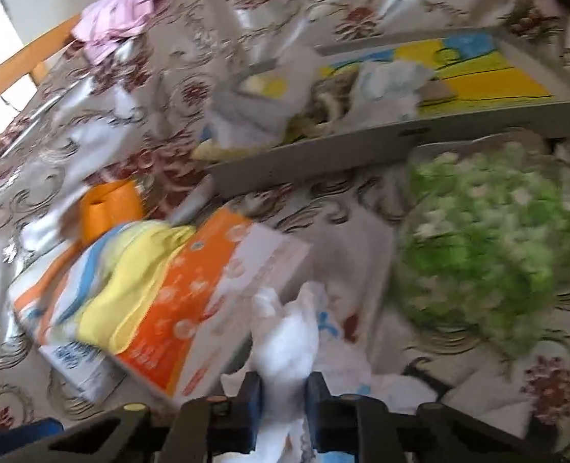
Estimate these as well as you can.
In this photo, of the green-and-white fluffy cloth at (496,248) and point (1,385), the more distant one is point (1,385).
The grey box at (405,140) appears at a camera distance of 27.5 cm.
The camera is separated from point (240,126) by 33.6 cm.
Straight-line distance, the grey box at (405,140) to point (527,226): 12.1 cm.
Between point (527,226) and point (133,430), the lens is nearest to point (133,430).
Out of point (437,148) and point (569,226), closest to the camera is point (569,226).
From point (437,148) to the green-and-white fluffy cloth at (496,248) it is 9.1 cm.
